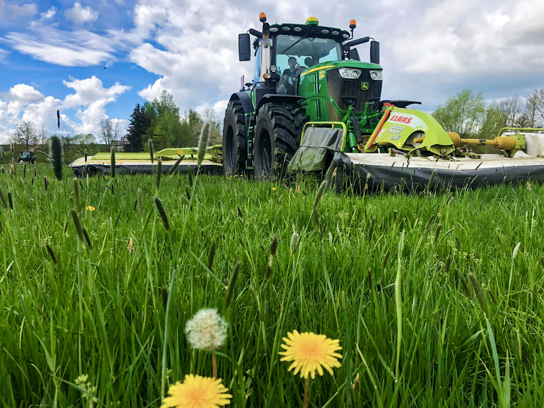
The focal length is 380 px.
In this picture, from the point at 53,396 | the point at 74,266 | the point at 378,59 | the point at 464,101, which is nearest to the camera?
the point at 53,396

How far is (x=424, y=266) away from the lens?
1.49 metres

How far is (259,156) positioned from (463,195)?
143 inches

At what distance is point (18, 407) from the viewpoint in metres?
0.76

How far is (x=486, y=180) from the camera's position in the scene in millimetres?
4176

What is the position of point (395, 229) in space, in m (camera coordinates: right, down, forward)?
(0.56, 0.11, 1.72)

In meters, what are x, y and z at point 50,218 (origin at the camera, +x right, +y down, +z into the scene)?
(-1.13, 0.07, 1.93)

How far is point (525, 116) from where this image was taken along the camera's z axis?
32.3m

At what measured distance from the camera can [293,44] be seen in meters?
7.09

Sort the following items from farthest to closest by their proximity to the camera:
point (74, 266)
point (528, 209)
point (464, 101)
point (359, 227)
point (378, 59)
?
point (464, 101), point (378, 59), point (528, 209), point (359, 227), point (74, 266)

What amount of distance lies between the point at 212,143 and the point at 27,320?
18.4 meters

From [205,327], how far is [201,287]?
0.59 metres

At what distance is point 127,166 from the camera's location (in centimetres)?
798

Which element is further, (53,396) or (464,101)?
(464,101)

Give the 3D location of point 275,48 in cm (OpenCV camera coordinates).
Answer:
(7, -291, 706)

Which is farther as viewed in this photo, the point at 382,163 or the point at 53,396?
the point at 382,163

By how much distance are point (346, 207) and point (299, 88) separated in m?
4.99

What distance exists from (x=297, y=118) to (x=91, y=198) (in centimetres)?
365

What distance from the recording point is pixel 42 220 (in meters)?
2.01

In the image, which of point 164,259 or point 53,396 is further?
point 164,259

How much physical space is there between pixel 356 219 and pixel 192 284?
1816mm

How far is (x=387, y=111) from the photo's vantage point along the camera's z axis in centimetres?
538

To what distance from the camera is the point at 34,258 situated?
4.56ft
